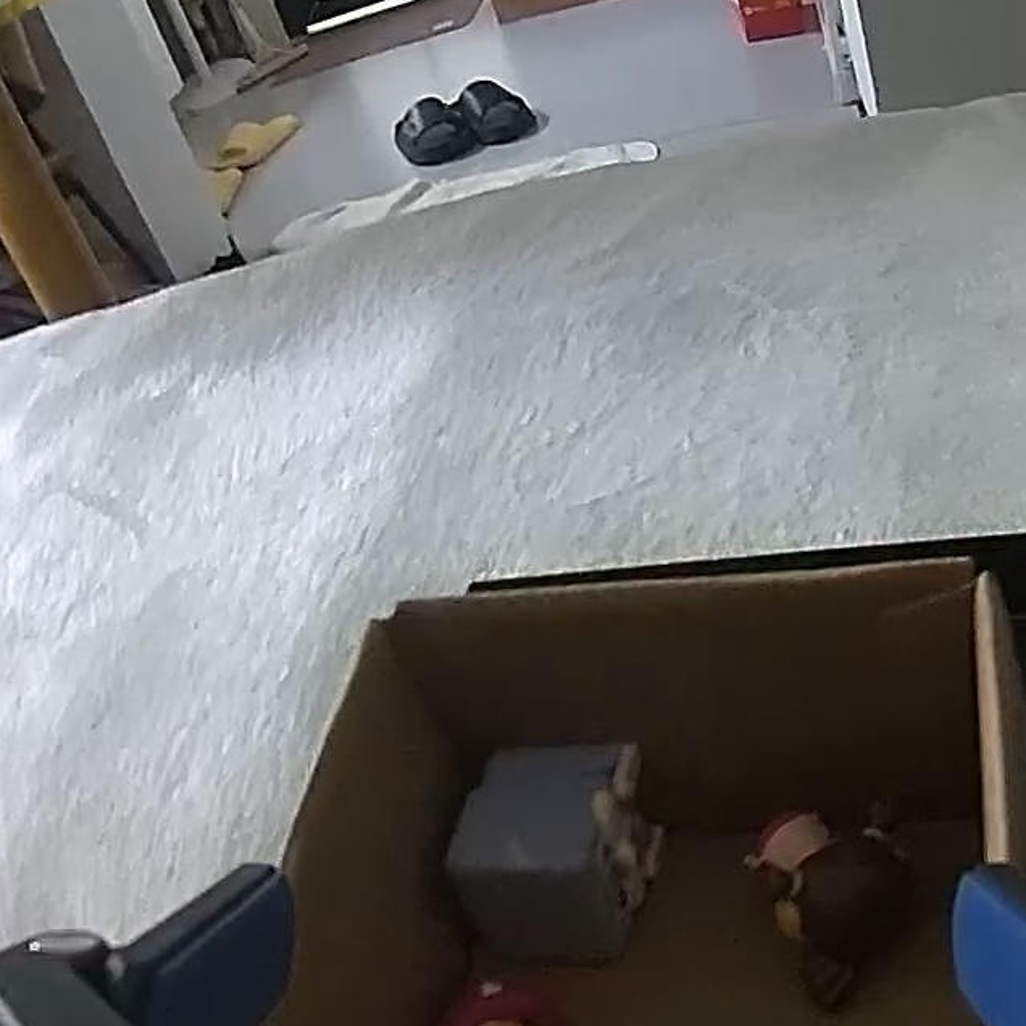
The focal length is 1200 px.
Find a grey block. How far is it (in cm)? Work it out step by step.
Pixel: (536, 847)
Endpoints: (551, 747), (551, 963)
Span in the image = 963 − 747 = 216 px
Physical span ≈ 5.7 cm
Distance from the camera = focal length × physical span / span in the image = 1200 × 5.7 / 216 = 31.7 cm
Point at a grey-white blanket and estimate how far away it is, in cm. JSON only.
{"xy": [483, 425], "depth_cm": 54.5}
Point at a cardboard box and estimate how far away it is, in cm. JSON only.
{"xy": [999, 794], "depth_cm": 20.2}
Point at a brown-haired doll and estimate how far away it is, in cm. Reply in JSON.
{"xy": [838, 888], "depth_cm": 27.7}
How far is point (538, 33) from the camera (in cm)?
249.3
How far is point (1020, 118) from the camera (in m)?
0.630
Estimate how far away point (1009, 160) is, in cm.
60.1
